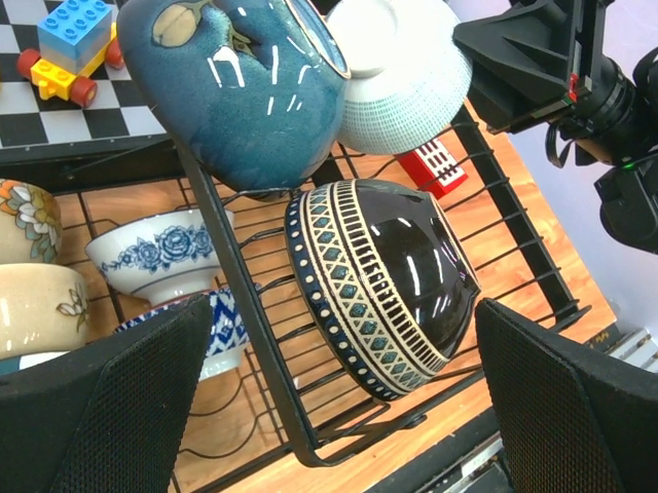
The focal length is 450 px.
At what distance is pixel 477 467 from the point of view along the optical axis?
18.89 inches

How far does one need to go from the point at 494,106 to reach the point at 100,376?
29.4 cm

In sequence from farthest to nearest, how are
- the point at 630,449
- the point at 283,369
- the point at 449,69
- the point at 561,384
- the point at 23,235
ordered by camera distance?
1. the point at 23,235
2. the point at 449,69
3. the point at 283,369
4. the point at 561,384
5. the point at 630,449

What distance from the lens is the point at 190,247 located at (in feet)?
1.092

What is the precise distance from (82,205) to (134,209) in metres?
0.044

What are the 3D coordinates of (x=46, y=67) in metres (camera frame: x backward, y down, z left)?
(-0.416, -0.166, 0.260)

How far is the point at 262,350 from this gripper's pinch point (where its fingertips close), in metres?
0.055

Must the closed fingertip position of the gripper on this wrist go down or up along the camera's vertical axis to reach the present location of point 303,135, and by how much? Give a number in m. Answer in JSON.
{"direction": "up", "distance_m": 0.072}

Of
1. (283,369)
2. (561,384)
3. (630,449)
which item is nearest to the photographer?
(630,449)

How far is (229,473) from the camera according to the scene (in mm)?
364

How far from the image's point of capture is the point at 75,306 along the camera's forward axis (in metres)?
0.301

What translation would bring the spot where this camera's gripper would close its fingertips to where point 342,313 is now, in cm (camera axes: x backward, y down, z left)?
(-2.4, 0.6, -0.1)

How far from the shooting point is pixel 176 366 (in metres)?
0.122

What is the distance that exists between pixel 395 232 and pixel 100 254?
9.58 inches

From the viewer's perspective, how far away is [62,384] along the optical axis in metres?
0.076

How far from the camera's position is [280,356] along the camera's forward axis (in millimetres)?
183

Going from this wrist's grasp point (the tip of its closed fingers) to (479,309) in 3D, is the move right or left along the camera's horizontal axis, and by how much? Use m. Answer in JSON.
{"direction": "right", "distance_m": 0.046}

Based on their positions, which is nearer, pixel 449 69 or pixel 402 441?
pixel 449 69

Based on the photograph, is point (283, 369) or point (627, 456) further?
point (283, 369)

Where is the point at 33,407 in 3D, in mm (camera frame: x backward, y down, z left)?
(-67, 24, 44)

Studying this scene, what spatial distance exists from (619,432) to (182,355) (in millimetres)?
105

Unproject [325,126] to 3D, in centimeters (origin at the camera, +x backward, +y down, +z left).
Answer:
(-21.7, -5.8, 0.2)

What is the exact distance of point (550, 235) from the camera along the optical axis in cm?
70.9

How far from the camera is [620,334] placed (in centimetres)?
70.8

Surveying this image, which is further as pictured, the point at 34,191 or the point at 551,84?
the point at 34,191

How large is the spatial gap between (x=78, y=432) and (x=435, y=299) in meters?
0.135

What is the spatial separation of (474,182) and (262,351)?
1.899ft
